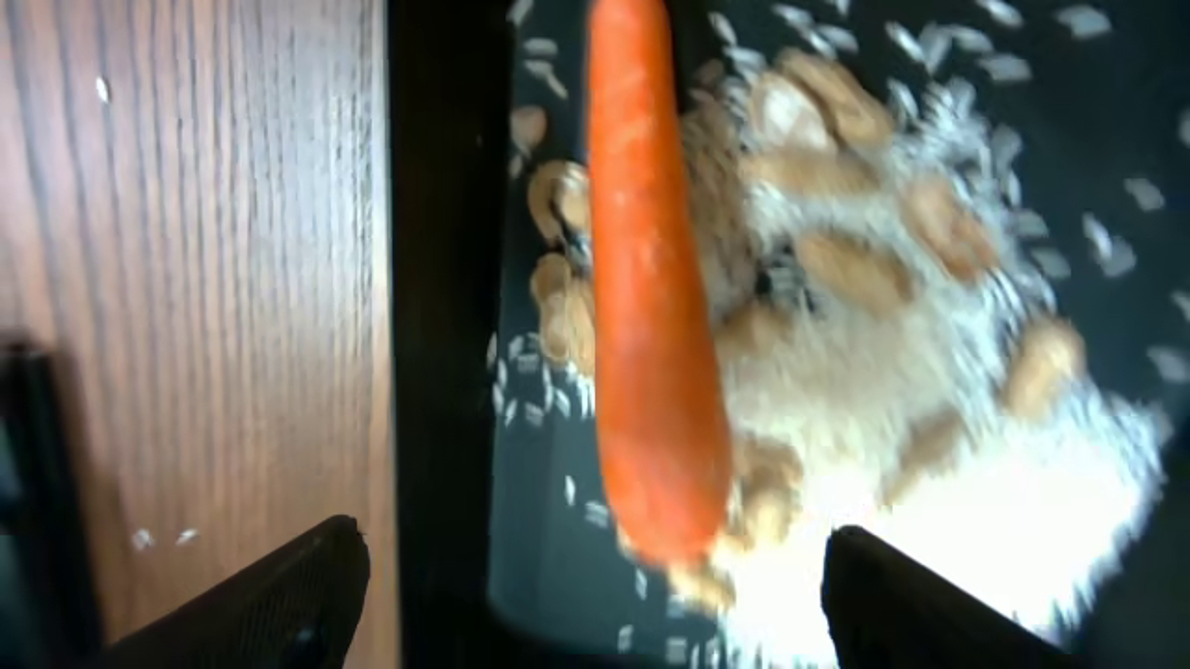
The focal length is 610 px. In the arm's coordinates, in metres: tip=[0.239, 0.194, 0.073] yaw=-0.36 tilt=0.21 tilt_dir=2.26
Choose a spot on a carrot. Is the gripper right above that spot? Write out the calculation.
Carrot: at (659, 417)
Going straight down, the gripper lands at: (626, 429)
Gap right in the image ≈ 0.007 m
Gap up in the image ≈ 0.003 m
Image right, in the arm's axes = (cos(yaw), sin(yaw)) = (cos(-0.36), sin(-0.36)) = (0.936, -0.352)
Image up, in the arm's axes = (-sin(yaw), cos(yaw)) = (0.352, 0.936)
Move = gap right × image right + gap up × image up = 0.007 × (0.936, -0.352) + 0.003 × (0.352, 0.936) = (0.008, 0.000) m
Goal = tip + move = (0.239, 0.194) + (0.008, 0.000) = (0.247, 0.194) m
Length of the move = √(0.008² + 0.000²) = 0.008 m
Lined up (within 0.02 m)? 0.008 < 0.02, so yes
